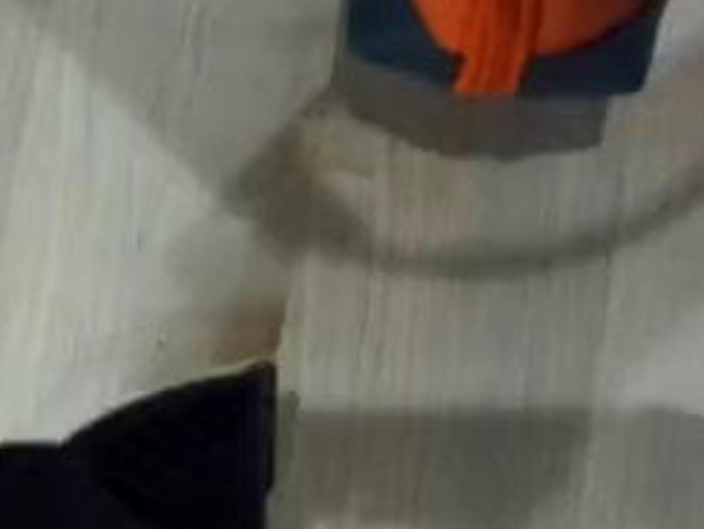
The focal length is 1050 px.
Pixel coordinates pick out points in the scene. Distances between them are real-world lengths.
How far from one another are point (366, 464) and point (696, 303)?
0.342 ft

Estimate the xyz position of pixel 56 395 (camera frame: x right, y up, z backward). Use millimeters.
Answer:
(-89, -39, -306)

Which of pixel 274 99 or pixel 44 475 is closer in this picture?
pixel 44 475

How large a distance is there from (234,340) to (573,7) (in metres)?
0.133

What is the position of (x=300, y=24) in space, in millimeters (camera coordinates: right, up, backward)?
(-16, 73, -328)

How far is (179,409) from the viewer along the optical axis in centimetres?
17.4

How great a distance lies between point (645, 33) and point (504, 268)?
3.16 inches

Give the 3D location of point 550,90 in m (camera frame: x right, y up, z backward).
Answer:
(0.047, 0.041, -0.261)

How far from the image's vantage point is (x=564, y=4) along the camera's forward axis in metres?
0.238

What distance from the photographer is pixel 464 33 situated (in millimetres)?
241

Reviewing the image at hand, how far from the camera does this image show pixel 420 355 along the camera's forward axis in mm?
304

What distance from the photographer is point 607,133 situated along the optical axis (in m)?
0.317

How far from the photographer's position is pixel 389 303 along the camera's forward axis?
308 millimetres

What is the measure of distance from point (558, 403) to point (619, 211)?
59mm

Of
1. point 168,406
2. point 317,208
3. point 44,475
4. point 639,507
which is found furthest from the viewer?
point 317,208

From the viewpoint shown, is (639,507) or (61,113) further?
(61,113)

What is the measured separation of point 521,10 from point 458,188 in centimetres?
8.7

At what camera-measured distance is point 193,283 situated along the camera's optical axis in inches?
12.26

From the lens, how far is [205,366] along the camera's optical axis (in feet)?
1.003

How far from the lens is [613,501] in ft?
0.961

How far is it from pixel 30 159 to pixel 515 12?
162 mm

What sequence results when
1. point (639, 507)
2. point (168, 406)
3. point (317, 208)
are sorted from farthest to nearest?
point (317, 208) > point (639, 507) > point (168, 406)

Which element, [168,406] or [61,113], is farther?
[61,113]
